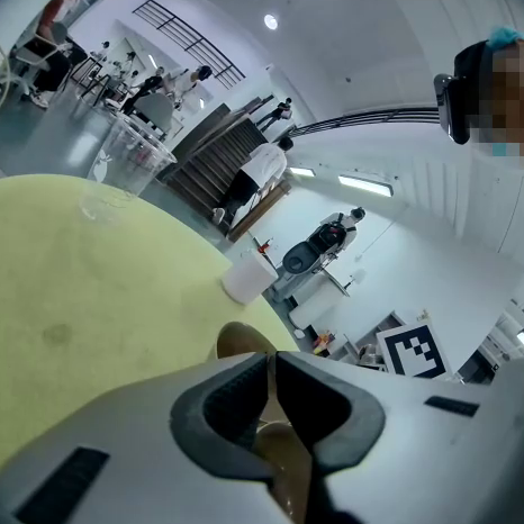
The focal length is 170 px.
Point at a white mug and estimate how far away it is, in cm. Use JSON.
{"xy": [246, 281], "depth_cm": 32.0}
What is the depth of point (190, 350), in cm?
16.5
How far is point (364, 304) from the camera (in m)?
1.94
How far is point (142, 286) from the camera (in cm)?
16.6
